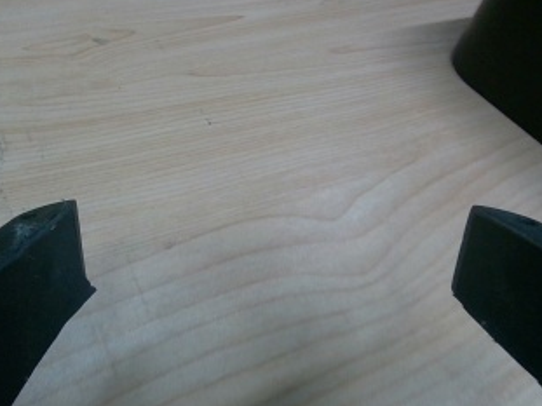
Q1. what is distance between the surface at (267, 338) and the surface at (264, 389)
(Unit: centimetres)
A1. about 1.5 centimetres

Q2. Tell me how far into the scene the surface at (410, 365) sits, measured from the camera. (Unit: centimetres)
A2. about 12.5 centimetres

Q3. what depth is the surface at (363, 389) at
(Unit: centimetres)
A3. about 11.8 centimetres

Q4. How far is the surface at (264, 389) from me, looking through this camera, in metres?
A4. about 0.112 metres

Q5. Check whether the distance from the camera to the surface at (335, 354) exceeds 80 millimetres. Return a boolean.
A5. true

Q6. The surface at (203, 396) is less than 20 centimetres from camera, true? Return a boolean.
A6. true

